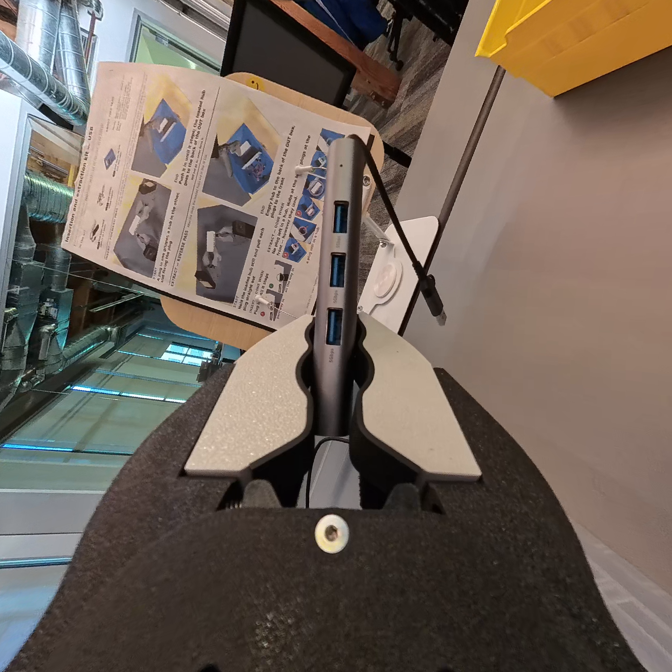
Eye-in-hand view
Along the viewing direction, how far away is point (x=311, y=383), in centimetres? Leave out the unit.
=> 9.9
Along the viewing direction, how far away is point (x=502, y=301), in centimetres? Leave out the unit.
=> 30.0
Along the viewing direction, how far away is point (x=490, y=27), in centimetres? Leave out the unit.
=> 27.0
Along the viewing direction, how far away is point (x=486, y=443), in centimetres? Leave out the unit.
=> 7.0
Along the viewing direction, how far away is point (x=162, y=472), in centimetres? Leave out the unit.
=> 6.2
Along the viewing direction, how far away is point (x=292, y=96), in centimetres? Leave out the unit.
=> 35.7
